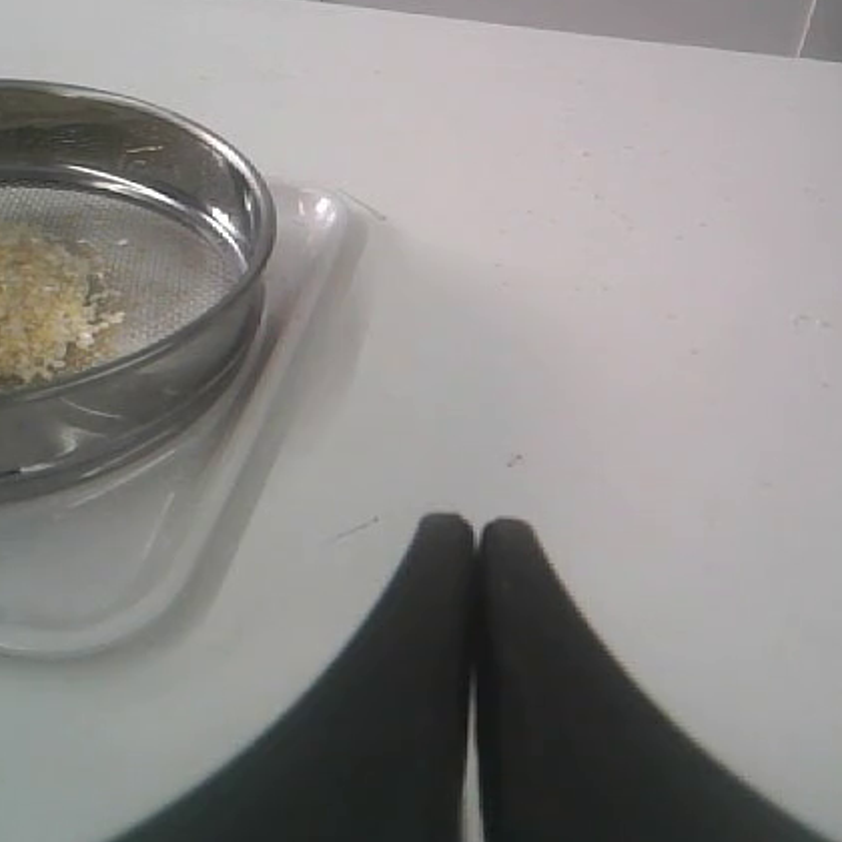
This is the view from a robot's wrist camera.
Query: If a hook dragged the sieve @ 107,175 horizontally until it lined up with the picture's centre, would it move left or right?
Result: Right
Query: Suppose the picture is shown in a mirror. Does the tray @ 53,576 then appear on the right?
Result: Yes
